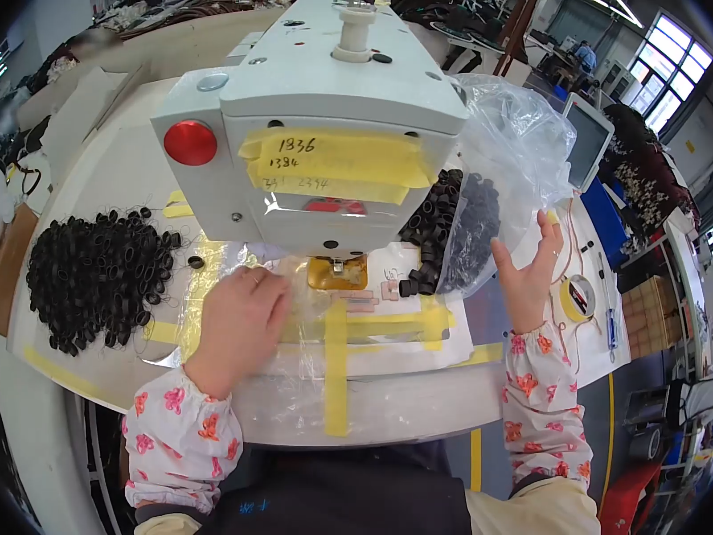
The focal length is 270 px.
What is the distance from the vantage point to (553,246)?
25.2 cm

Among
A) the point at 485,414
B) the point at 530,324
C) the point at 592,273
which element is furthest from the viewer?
the point at 592,273

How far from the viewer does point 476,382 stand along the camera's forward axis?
30.6 centimetres

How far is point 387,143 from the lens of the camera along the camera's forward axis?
11.4 cm

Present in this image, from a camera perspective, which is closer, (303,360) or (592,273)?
(303,360)

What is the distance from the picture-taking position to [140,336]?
0.257 meters

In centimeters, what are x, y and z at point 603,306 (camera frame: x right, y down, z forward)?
(53.5, 8.8, 40.5)

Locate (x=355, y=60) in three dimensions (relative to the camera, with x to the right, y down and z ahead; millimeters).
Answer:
(-1, -101, 106)

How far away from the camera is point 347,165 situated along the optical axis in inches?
4.86

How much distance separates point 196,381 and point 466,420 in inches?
12.02

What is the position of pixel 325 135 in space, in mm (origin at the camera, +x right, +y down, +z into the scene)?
(-13, -57, 109)

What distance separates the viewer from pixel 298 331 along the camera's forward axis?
0.291 m

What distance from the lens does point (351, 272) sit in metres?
0.342

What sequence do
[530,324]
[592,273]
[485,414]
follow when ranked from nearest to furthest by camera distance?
1. [530,324]
2. [485,414]
3. [592,273]

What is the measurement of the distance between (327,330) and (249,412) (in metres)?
0.130

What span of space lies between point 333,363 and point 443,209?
0.255 metres

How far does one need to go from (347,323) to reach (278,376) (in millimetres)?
100

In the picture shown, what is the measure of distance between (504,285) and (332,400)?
0.225 metres

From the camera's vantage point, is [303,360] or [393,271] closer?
[303,360]

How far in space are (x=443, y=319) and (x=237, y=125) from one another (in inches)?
12.27

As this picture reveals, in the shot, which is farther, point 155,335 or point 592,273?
point 592,273

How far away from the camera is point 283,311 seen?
25.7cm

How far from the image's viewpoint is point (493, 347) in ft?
1.087
